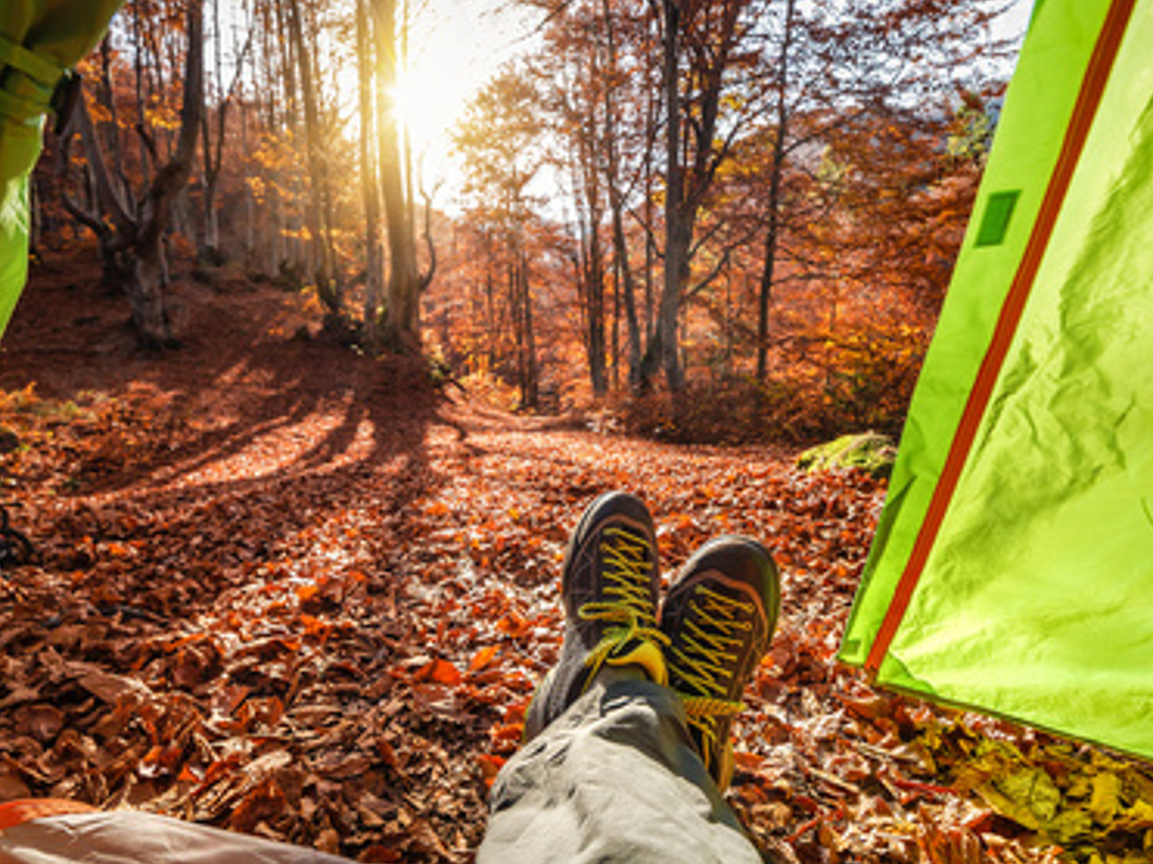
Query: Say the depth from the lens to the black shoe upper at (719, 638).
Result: 0.681 metres
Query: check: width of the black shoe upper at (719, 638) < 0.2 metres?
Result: yes
